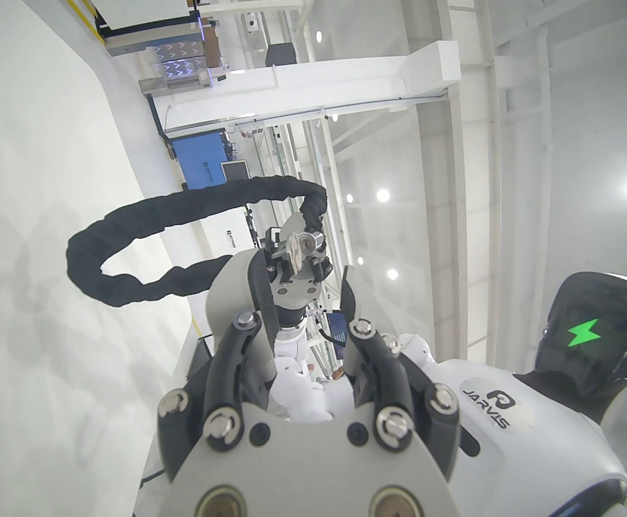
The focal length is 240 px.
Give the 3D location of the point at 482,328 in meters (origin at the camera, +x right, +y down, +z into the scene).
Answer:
(4.340, 1.482, 5.731)

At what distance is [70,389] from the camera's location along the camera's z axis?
0.20 metres

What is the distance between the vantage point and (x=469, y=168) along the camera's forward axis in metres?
4.67

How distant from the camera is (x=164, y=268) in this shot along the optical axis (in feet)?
1.77

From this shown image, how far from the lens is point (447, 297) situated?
6.13 m

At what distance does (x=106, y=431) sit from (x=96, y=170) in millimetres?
385

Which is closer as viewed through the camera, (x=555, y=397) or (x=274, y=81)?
(x=555, y=397)

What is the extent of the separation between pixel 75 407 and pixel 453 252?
6.88m

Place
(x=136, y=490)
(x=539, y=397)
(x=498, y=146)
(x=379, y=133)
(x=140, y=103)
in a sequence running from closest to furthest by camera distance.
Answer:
(x=136, y=490), (x=539, y=397), (x=140, y=103), (x=498, y=146), (x=379, y=133)

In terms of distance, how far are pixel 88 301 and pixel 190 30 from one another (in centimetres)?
366.7

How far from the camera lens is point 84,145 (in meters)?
0.34

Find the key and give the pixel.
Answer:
(294, 249)

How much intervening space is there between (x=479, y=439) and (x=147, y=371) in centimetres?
48.1

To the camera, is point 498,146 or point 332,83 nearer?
point 332,83

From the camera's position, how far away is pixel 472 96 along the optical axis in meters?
4.32

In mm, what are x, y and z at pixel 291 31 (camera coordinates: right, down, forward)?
(-400, -5024, 4633)

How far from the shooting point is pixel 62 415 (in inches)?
7.19

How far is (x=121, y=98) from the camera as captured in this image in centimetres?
245.9
